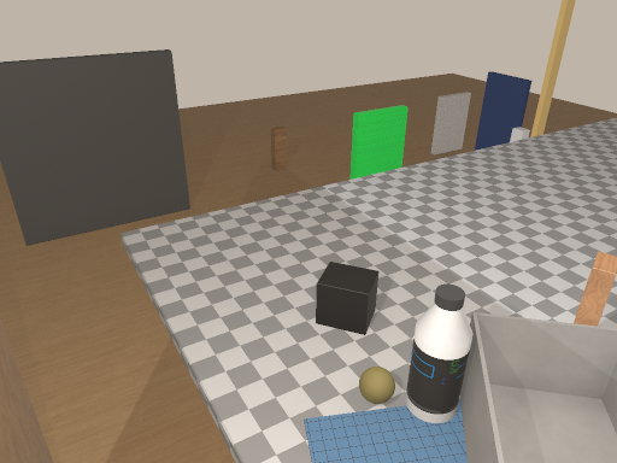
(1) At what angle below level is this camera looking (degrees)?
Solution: 29 deg
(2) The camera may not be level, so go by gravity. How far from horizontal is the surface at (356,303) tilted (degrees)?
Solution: 90 deg
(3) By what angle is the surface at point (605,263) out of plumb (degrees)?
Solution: 89 deg
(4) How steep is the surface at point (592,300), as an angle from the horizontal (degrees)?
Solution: 90 deg
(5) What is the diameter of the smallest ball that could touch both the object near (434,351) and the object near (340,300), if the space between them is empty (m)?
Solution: 0.11 metres
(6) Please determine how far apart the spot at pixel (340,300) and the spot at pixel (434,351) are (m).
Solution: 0.19 metres
